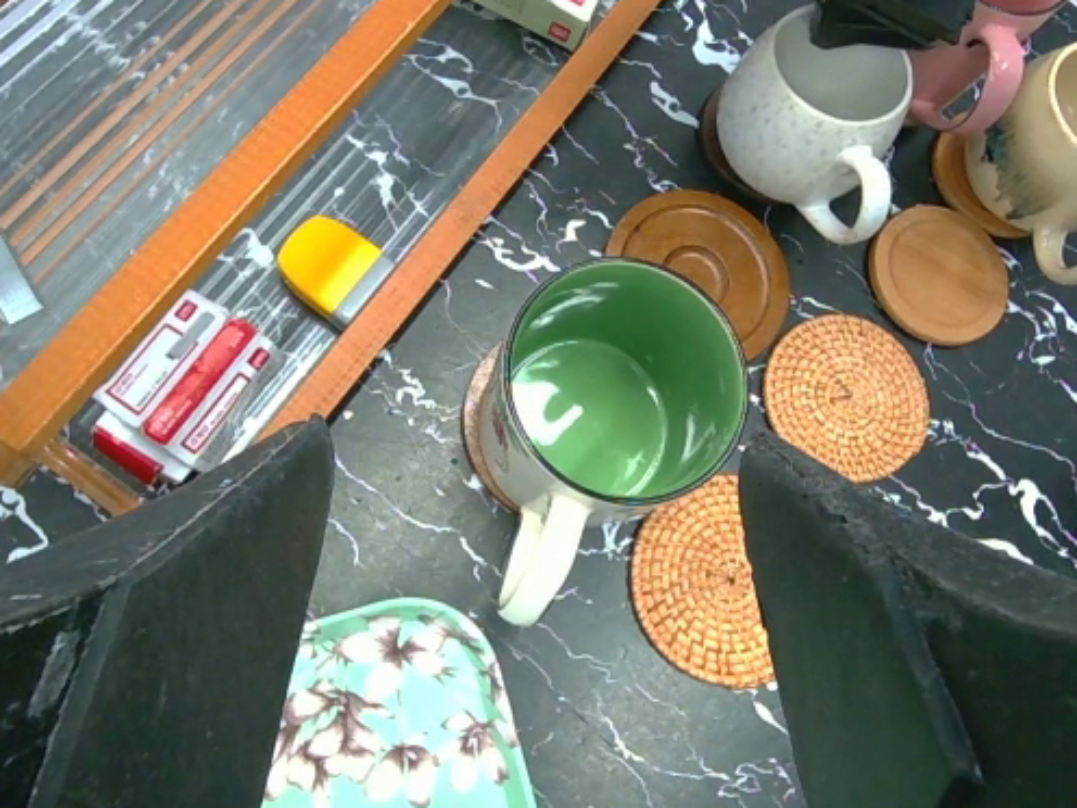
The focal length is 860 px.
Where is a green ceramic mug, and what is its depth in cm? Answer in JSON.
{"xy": [615, 398], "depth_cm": 44.2}
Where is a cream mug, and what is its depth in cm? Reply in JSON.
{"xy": [808, 116], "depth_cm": 42.6}
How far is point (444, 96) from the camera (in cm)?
50.0
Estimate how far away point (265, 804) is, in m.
0.38
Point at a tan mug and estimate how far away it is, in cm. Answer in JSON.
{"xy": [1049, 185], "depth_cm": 46.5}
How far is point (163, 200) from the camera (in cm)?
44.5
